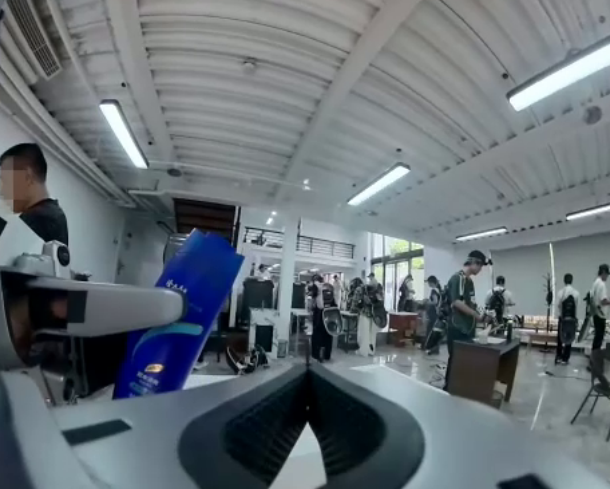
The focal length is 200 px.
Q1. what's the real distance pixel (387, 202) to pixel (364, 358)
Use m.
A1. 2.94 metres

Q2. Say the depth of pixel (387, 202). Use m.
A2. 3.65 metres

Q3. Tell me the distance between the camera and pixel (308, 125). Use m.
A3. 2.05 metres

Q4. What depth does the camera see pixel (470, 107) at in m?
A4. 1.43 metres

Q5. Camera-to-pixel (250, 303) range in m?
A5. 3.67 metres

